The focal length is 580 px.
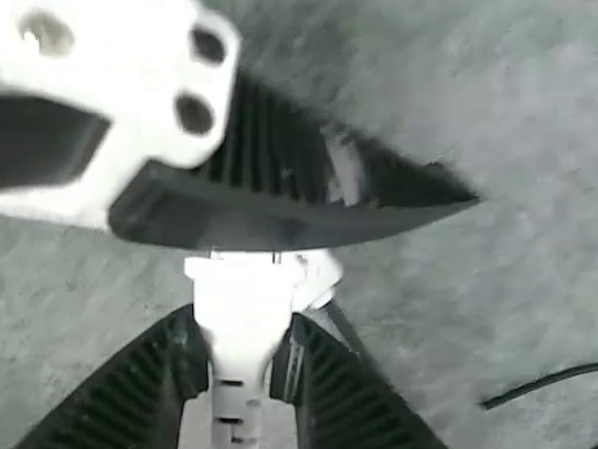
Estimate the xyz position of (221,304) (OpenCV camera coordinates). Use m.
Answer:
(-0.016, 0.016, 0.118)

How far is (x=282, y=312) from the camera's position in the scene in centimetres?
11.9

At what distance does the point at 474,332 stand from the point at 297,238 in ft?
0.627

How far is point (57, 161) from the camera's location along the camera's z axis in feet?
0.262

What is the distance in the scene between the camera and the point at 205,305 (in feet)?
0.388

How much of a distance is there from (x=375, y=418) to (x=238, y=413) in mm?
41

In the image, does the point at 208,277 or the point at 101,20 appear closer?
the point at 101,20

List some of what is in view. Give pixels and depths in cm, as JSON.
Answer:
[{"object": "white two-prong plug", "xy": [240, 315], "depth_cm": 11.9}]

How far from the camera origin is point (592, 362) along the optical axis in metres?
0.275

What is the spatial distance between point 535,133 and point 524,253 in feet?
0.168

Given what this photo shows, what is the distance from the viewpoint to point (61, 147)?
7.6cm

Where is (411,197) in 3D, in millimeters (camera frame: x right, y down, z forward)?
(19, -4, 100)

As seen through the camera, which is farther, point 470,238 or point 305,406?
point 470,238

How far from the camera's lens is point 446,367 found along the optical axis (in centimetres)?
26.4

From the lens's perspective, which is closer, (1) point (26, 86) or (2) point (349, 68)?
(1) point (26, 86)

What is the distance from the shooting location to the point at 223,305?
0.387ft

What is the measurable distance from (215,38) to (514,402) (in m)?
0.255

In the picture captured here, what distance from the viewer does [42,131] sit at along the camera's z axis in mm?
71
